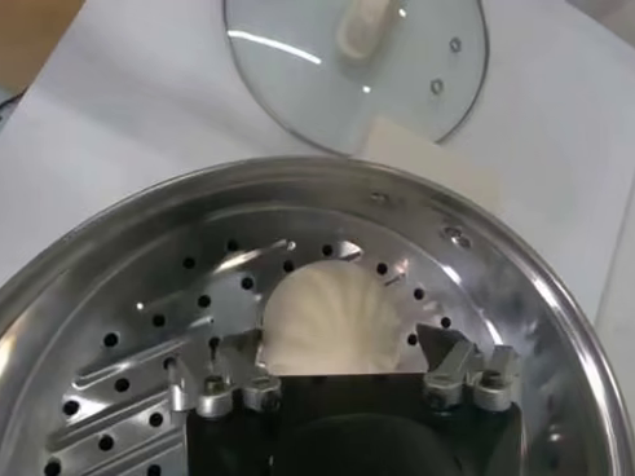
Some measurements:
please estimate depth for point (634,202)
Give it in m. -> 0.490 m.
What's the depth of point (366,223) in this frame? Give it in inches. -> 10.2 in.
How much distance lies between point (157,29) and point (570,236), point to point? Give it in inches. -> 18.7 in.
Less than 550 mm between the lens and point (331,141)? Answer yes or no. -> Yes.
